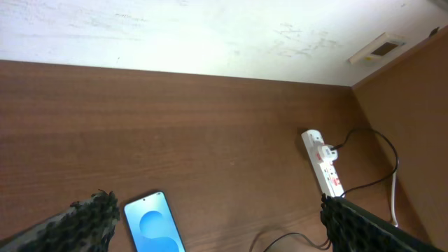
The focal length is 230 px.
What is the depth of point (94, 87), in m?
0.47
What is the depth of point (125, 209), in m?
0.39
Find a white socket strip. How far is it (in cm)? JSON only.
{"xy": [332, 188], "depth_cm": 61.7}
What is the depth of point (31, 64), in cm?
42.9
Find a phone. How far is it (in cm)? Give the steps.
Position in the image: (155, 232)
Edges: (131, 235), (173, 220)
Span in the image = √((173 − 131)² + (235 − 220)²) = 45 px
Actual span ≈ 7.3 cm
Distance = focal length × actual span ÷ span in the image = 230 × 7.3 ÷ 45 = 37.3 cm
